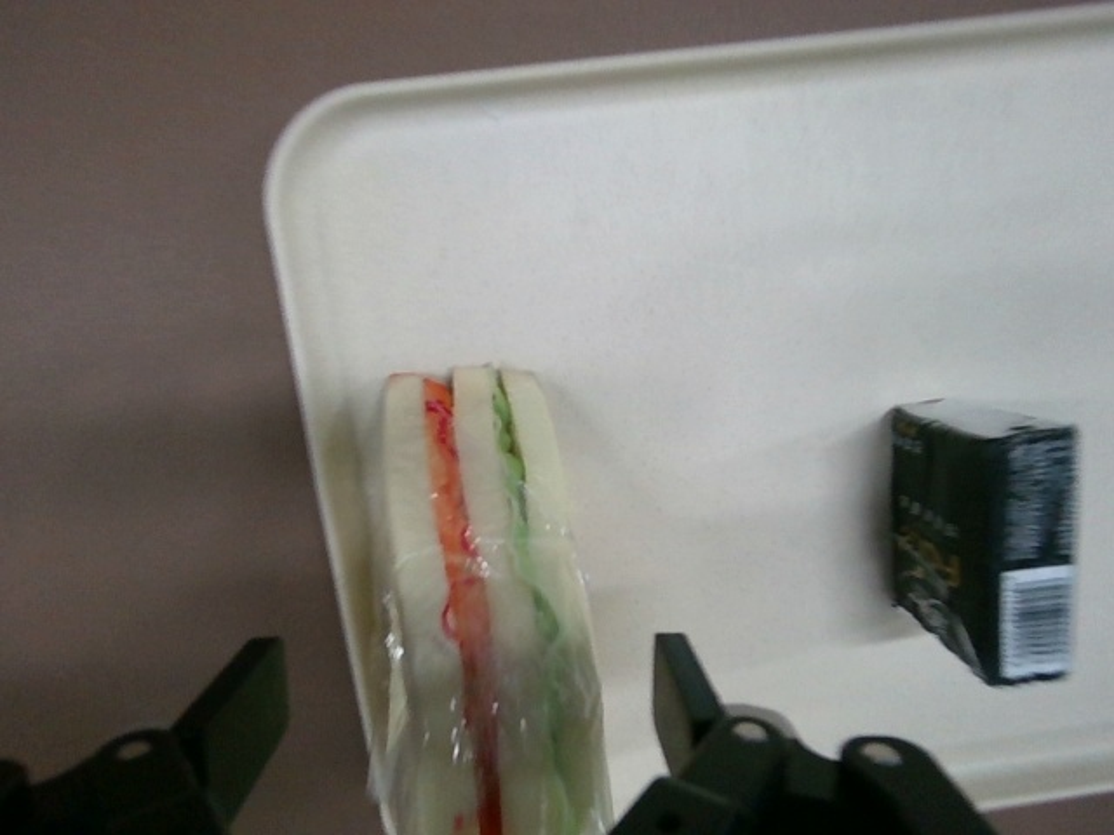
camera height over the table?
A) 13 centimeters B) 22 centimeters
B)
